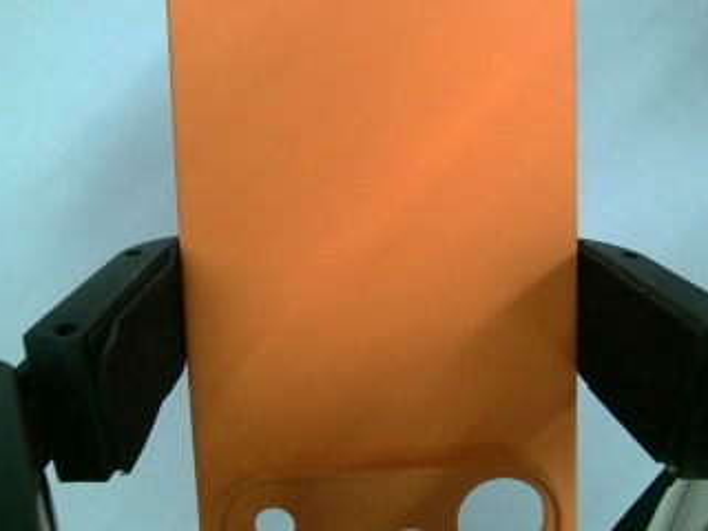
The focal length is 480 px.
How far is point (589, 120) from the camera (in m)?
0.198
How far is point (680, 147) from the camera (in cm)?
20.1
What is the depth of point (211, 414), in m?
0.085
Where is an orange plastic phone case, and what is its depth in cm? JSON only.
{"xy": [375, 116], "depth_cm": 8.2}
